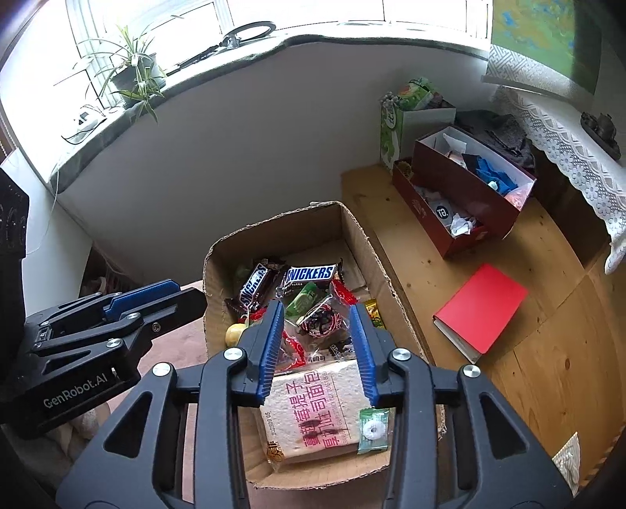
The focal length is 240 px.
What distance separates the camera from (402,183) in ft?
2.105

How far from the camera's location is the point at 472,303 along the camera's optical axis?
17.35 inches

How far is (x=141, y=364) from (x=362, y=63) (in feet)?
2.593

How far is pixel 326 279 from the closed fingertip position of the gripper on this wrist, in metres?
0.127

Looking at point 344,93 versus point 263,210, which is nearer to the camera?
point 344,93

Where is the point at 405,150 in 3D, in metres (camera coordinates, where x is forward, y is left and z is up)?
(0.627, -0.266, 0.280)

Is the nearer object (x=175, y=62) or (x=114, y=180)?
(x=114, y=180)

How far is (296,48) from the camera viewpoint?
0.428 meters

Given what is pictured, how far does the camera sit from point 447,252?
0.524 metres

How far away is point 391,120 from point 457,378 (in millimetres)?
691

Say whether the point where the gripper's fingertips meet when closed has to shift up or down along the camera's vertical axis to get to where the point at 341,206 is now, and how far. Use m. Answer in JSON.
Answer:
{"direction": "up", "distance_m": 0.083}

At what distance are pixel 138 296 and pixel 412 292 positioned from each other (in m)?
0.525

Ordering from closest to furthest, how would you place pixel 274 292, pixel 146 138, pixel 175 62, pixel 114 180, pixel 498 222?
pixel 274 292, pixel 498 222, pixel 146 138, pixel 114 180, pixel 175 62

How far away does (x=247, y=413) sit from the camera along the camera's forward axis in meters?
0.191

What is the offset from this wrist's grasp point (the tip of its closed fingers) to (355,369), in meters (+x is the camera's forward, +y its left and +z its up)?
(0.057, -0.034, -0.069)

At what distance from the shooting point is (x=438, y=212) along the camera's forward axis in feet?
1.816

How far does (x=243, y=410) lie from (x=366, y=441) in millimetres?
119

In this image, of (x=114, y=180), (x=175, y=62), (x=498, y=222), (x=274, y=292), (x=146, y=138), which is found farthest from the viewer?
(x=175, y=62)

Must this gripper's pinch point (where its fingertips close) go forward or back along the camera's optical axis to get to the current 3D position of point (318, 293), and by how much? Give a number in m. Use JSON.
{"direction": "forward", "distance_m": 0.128}

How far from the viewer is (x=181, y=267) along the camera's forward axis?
0.930m

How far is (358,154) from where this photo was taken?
2.434 feet

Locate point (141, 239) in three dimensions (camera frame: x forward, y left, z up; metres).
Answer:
(0.736, 0.650, 0.030)

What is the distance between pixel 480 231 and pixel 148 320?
2.087 ft

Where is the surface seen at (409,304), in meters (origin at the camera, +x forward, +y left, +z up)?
(0.507, -0.214, -0.129)

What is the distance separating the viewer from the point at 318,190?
0.823 meters

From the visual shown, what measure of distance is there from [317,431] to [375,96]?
0.746 m

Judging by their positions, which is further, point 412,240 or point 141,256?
point 141,256
